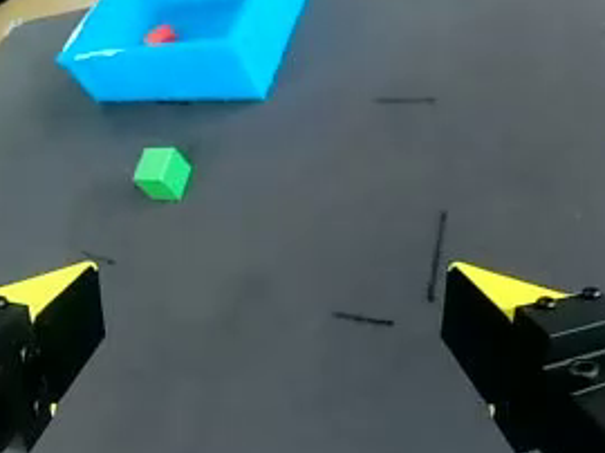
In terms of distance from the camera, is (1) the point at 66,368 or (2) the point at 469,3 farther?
(2) the point at 469,3

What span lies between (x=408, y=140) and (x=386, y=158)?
2.1 centimetres

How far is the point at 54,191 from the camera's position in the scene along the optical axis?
43.2 cm

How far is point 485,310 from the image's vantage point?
0.318 ft

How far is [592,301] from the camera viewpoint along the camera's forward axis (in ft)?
0.27

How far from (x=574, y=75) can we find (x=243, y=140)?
26.4 cm

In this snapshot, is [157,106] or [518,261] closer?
[518,261]

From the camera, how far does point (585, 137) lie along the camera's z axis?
0.27 metres

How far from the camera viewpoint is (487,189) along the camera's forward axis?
0.28 m

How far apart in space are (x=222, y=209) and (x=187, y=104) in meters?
0.13

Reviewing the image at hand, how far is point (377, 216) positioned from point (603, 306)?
0.752ft

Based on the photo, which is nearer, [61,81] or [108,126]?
[108,126]

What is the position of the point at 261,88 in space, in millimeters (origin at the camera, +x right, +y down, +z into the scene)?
(-34, -113, 378)

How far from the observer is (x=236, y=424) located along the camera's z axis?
0.894 ft

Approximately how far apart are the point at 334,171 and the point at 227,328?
131 millimetres

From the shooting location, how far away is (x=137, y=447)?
28.1 centimetres

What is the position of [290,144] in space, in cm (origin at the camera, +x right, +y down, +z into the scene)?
(-0.9, -6.2, 35.9)

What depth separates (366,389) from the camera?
0.26 meters

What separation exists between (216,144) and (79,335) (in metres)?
0.31

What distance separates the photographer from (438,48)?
350 mm

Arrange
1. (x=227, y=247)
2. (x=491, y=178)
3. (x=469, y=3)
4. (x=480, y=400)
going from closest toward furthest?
(x=480, y=400) < (x=491, y=178) < (x=227, y=247) < (x=469, y=3)

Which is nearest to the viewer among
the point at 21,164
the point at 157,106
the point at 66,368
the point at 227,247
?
the point at 66,368

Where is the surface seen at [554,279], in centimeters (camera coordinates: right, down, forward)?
(14.2, 3.7, 24.4)
